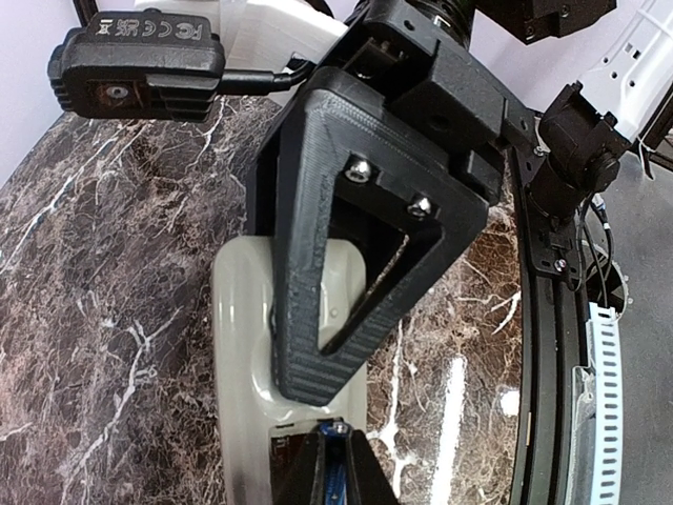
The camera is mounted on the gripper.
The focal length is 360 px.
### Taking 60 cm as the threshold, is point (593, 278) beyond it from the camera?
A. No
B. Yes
A. No

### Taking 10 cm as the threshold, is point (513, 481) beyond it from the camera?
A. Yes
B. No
A. Yes

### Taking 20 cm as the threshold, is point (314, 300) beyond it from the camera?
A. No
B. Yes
A. No

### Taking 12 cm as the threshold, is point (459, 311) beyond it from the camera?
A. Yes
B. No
A. Yes

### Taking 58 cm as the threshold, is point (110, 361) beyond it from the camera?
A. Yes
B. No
B. No

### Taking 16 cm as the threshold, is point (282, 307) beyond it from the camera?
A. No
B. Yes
A. No

